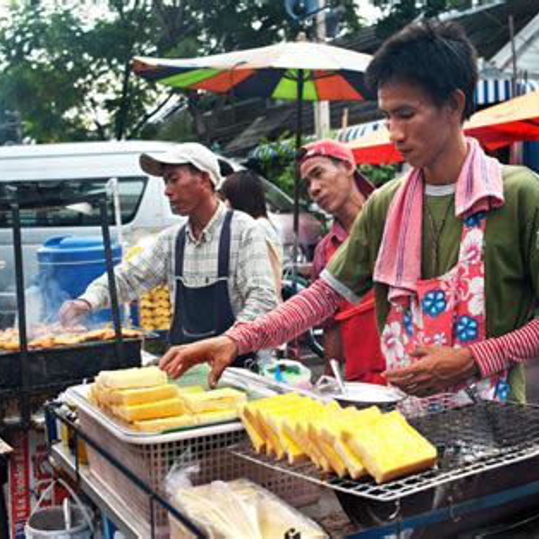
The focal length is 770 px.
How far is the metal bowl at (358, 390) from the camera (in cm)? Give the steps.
Edges: (313, 386), (401, 401)
Real size ≈ 22.4 cm
Size in the image = √((401 − 313)² + (401 − 386)²) = 89 px
Depth = focal length × real size / size in the image = 770 × 22.4 / 89 = 193.8 cm
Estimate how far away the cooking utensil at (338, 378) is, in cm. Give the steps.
Edges: (333, 358), (343, 394)
Real size ≈ 9.7 cm
Size in the image = √((343 − 333)² + (394 − 358)²) = 37 px
Depth = focal length × real size / size in the image = 770 × 9.7 / 37 = 201.9 cm
